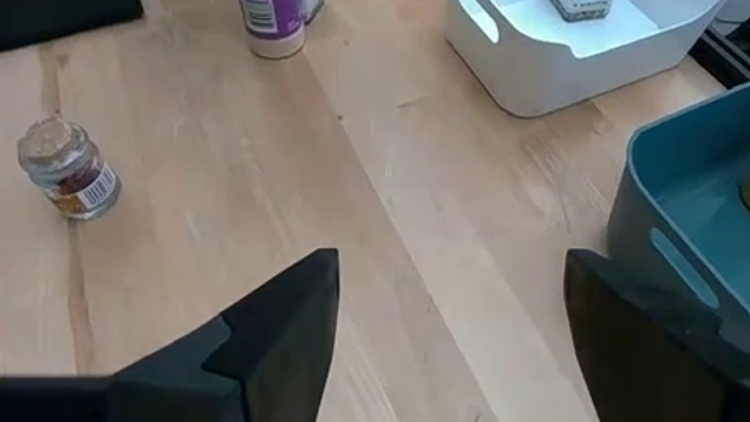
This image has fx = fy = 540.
Answer up or down. In the frame, which way is the small spice jar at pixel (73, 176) from the purple label?
down
The small spice jar stays where it is. Does the purple label need to be moved left or right to reach it?
left
